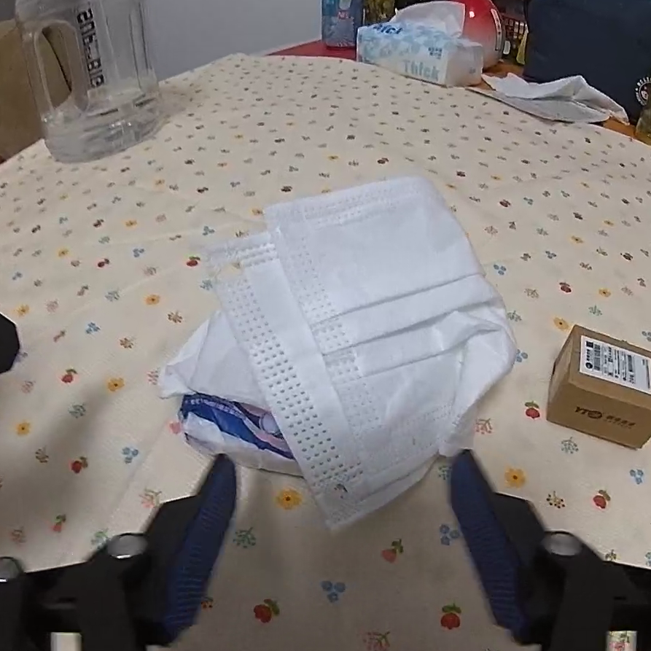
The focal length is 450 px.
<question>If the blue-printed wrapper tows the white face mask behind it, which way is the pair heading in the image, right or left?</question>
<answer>left</answer>
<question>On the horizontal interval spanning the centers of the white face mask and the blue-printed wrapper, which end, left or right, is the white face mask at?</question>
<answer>right</answer>
